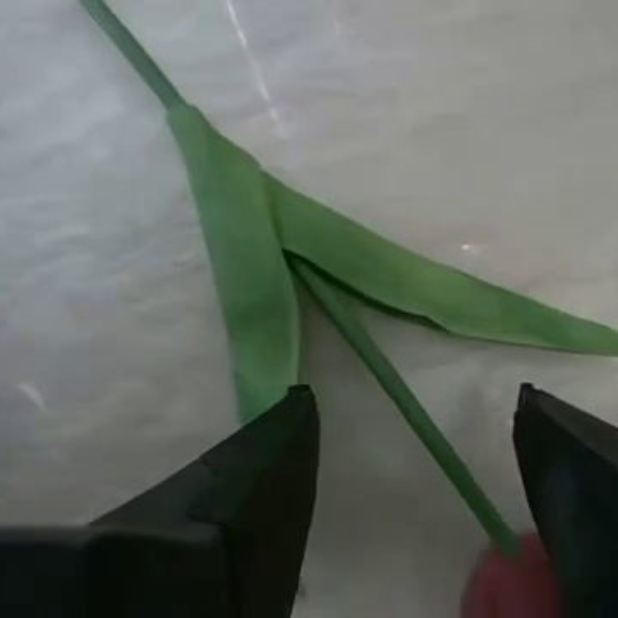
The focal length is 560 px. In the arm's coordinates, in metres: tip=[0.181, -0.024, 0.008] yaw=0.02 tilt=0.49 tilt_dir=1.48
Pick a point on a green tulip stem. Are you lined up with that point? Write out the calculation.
Green tulip stem: pixel (404, 402)
Spot straight below the gripper: (408, 409)
Gap right in the image: about -0.001 m
Gap up in the image: about 0.001 m
Image right, in the arm's axes = (cos(yaw), sin(yaw)) = (cos(0.02), sin(0.02)) = (1.000, 0.020)
Image up, in the arm's axes = (-sin(yaw), cos(yaw)) = (-0.020, 1.000)
Move = gap right * image right + gap up * image up = -0.001 * (1.000, 0.020) + 0.001 * (-0.020, 1.000) = (-0.001, 0.001) m
Target = tip + move = (0.181, -0.024) + (-0.001, 0.001) = (0.180, -0.023) m
Distance to move = sqrt((-0.001)^2 + 0.001^2) = 0.001 m
Lined up (within 0.02 m)? 0.001 < 0.02, so yes
